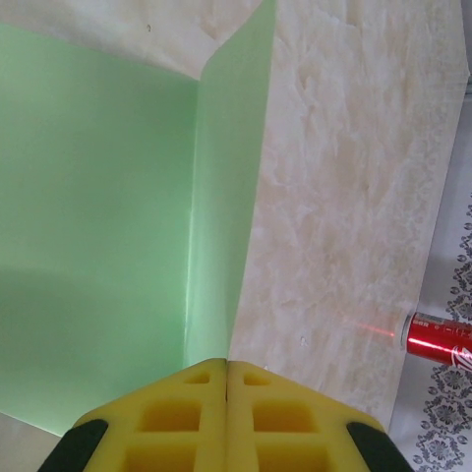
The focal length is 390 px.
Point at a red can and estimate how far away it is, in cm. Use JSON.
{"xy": [447, 341], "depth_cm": 54.7}
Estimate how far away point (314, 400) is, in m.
0.071
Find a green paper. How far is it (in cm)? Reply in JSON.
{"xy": [88, 225], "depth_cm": 13.4}
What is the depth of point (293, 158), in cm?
23.8
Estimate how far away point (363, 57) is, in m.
0.297
